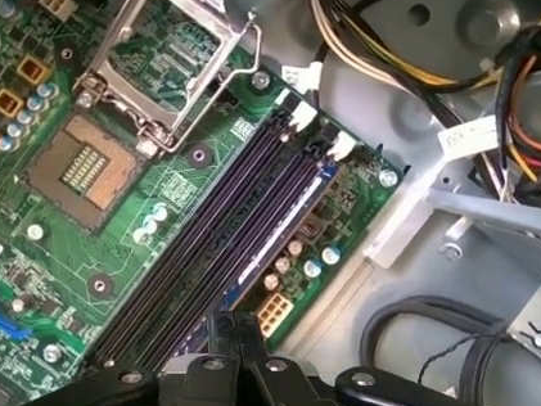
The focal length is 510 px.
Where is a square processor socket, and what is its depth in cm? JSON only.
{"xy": [85, 171], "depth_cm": 22.8}
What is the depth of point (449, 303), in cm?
23.7
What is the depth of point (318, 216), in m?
0.228
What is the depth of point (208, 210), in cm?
22.4
